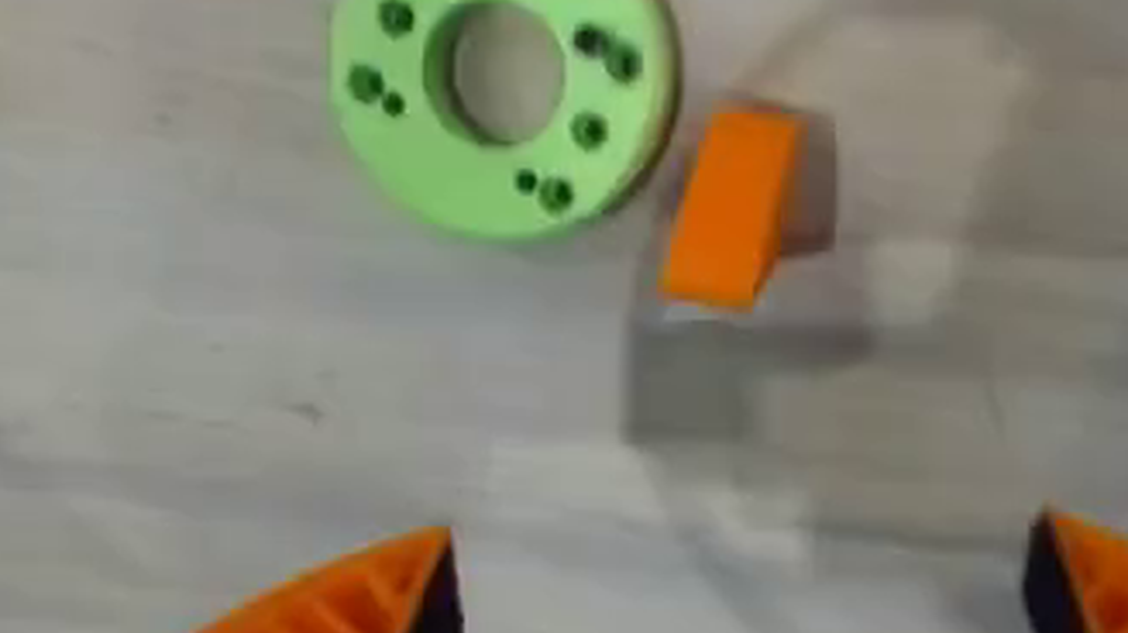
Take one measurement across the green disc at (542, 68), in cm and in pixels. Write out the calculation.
True span ≈ 9.0 cm
Endpoints: (331, 68), (675, 68)
Span in the image = 675 − 331 = 344 px
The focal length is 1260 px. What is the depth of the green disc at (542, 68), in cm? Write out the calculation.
Depth = focal length × true span / span in the image = 1260 × 9.0 / 344 = 33.0 cm
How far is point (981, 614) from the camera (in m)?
0.373
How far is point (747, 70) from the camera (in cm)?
33.5
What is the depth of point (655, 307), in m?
0.357
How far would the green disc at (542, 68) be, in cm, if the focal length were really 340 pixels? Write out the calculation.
Depth = focal length × true span / span in the image = 340 × 9.0 / 344 = 8.9 cm
